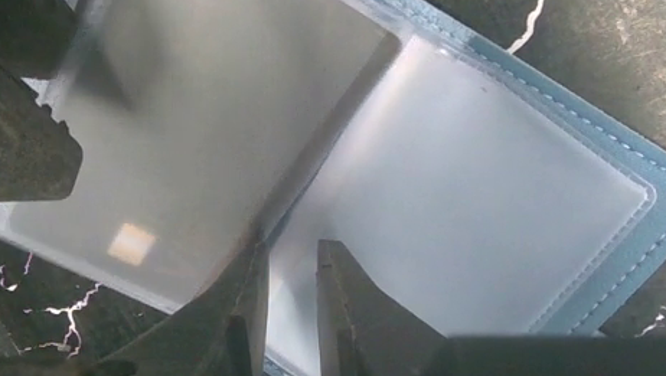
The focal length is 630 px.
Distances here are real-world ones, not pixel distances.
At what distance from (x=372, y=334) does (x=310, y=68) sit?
69 millimetres

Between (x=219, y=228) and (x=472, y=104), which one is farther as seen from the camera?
(x=219, y=228)

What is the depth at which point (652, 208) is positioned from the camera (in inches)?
5.23

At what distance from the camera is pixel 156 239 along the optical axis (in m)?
0.16

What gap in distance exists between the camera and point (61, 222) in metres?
0.16

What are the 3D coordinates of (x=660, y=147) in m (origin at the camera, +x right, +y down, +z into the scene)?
(0.067, -0.008, 0.130)

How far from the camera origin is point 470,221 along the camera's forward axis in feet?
0.46

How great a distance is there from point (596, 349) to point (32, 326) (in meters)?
0.20

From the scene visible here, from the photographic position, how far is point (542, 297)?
142mm

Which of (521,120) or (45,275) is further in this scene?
(45,275)

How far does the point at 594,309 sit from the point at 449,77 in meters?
0.06

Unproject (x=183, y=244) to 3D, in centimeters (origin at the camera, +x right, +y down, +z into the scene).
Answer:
(-3.8, 1.4, 15.9)

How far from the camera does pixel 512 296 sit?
0.467ft

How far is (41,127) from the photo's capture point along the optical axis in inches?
3.76

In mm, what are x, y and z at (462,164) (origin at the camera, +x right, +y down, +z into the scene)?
(28, -5, 136)

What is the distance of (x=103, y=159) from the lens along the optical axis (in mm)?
151

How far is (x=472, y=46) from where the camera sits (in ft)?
0.43

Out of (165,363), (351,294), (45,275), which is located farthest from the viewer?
(45,275)

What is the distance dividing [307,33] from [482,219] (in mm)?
55

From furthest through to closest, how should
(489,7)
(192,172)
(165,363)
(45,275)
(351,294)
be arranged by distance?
1. (45,275)
2. (192,172)
3. (489,7)
4. (351,294)
5. (165,363)

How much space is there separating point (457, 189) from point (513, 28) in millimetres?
36

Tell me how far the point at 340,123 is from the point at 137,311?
8.8 cm
